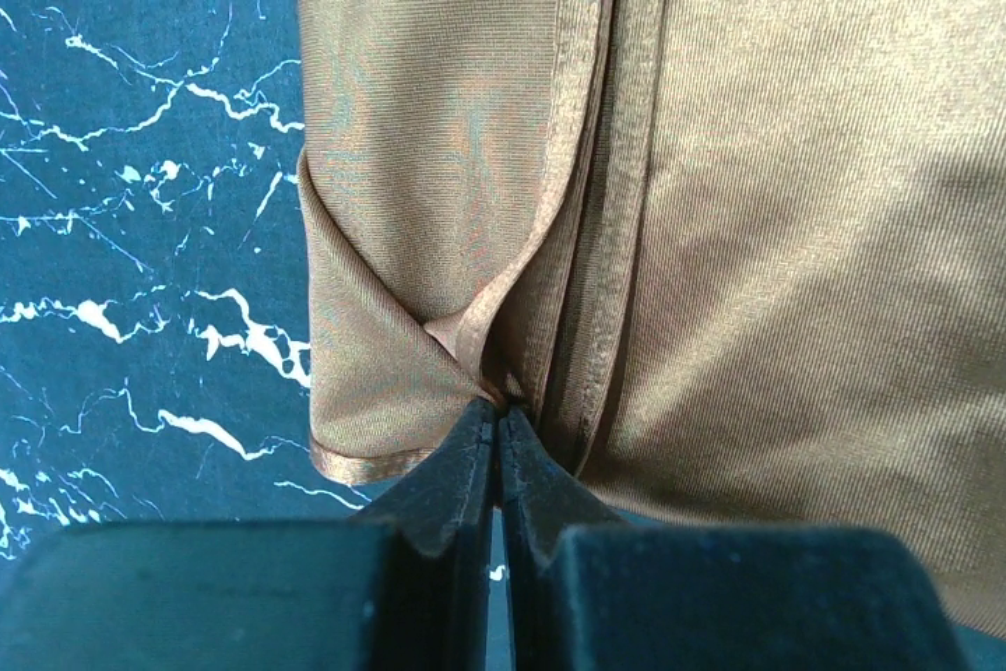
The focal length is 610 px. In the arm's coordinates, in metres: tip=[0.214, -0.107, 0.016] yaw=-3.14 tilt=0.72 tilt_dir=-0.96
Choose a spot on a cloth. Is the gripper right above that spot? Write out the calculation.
Cloth: at (711, 227)
Spot straight below the gripper: (498, 411)
Gap right in the image ≈ 0.046 m
Gap up in the image ≈ 0.047 m
Image right, in the arm's axes = (cos(yaw), sin(yaw)) = (cos(-3.14), sin(-3.14)) = (-1.000, -0.002)
Image up, in the arm's axes = (-sin(yaw), cos(yaw)) = (0.002, -1.000)
Move = gap right · image right + gap up · image up = 0.046 · (-1.000, -0.002) + 0.047 · (0.002, -1.000) = (-0.046, -0.047) m
New position = tip + move = (0.214, -0.107) + (-0.046, -0.047) = (0.168, -0.154) m
Length of the move = √((-0.046)² + (-0.047)²) = 0.066 m
Lined up (within 0.02 m)? 0.066 ≥ 0.02, so no
